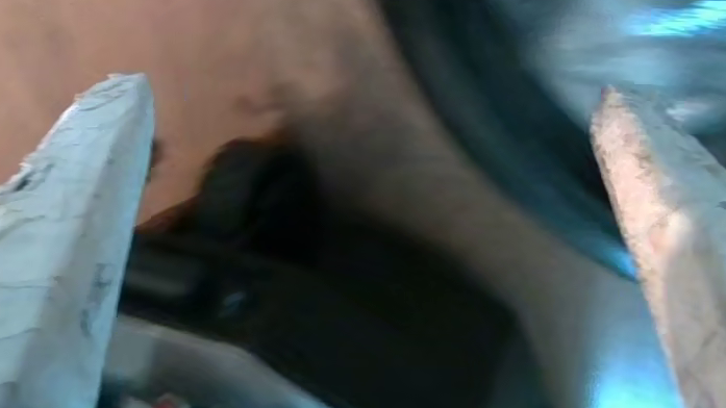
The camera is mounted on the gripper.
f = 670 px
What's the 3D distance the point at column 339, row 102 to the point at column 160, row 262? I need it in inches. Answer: Looks like 8.5 inches.
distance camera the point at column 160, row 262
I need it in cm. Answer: 51.0 centimetres, roughly.
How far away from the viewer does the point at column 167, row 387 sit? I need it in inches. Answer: I'd say 20.1 inches.
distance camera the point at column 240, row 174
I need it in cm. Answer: Depth: 59.1 centimetres.
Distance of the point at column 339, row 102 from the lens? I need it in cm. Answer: Its depth is about 61.0 centimetres.
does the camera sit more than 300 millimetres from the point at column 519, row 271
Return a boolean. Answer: True
